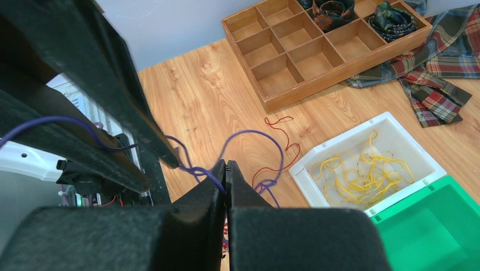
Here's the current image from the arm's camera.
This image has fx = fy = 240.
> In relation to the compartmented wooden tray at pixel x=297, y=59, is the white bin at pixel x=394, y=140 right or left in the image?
Right
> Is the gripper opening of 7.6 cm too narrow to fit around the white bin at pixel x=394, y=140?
Yep
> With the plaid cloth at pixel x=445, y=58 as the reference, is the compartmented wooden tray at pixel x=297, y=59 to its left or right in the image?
Left
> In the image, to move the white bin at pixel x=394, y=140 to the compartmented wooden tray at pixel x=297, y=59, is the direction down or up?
Up
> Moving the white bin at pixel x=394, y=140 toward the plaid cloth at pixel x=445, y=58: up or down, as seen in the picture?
Up
